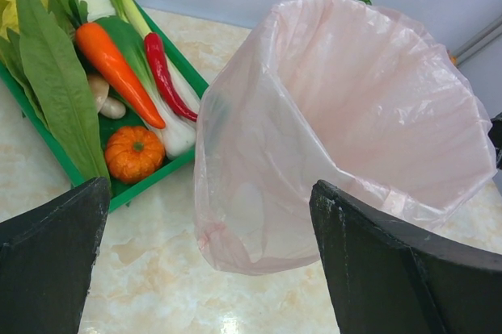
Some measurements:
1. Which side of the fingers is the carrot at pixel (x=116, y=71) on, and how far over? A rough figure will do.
Probably 0.12 metres left.
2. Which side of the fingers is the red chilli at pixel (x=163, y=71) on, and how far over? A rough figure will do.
Probably 0.06 metres left.
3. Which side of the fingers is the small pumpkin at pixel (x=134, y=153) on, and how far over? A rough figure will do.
Probably 0.09 metres left.
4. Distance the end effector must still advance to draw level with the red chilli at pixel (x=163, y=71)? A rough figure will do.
0.32 metres along the approach axis.
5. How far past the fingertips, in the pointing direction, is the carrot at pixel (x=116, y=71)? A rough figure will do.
0.28 metres along the approach axis.
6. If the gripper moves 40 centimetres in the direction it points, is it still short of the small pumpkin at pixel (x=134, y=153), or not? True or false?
False.
